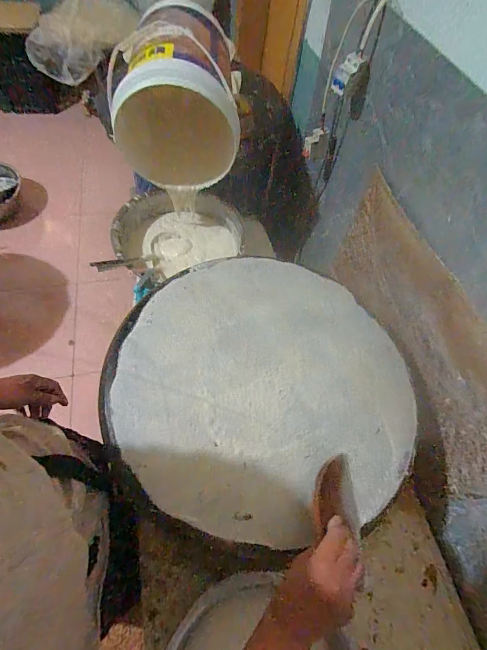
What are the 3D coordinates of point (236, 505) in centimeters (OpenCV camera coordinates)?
(-1.0, 26.3, 47.7)

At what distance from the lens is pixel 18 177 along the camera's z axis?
1.80 m

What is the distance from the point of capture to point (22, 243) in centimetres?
176.6

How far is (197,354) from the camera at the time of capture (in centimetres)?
59.7

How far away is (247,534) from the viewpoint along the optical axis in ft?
1.51

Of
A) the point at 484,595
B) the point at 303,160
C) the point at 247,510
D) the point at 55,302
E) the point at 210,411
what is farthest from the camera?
the point at 55,302

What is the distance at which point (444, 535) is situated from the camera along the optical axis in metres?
0.71

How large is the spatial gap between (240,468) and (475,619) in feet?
2.05

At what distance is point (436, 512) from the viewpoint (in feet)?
2.35

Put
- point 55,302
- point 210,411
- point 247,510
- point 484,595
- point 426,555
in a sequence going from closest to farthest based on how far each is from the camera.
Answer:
point 247,510 → point 210,411 → point 484,595 → point 426,555 → point 55,302

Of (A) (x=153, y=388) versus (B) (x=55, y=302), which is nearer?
(A) (x=153, y=388)

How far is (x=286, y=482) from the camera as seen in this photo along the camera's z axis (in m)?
0.49

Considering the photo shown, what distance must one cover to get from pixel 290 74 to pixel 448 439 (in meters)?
1.14

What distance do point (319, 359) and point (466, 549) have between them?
50.9 cm

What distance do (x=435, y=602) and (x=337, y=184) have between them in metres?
1.05

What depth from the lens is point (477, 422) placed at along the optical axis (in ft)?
1.91

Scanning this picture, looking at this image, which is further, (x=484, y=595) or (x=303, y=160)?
(x=303, y=160)

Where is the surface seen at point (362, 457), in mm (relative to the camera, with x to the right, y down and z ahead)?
(190, 211, 522)

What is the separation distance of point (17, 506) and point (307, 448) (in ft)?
1.25

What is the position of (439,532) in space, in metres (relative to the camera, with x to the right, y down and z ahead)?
(0.430, 0.456, 0.719)

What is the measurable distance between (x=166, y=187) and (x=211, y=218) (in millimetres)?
183

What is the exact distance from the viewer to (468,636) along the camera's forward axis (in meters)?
0.66

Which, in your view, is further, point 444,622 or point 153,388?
point 444,622
